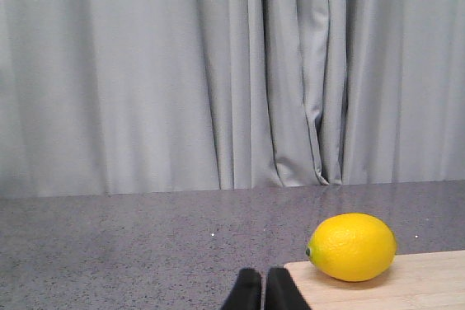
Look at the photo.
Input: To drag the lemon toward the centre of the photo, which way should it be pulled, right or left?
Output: left
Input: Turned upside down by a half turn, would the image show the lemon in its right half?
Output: no
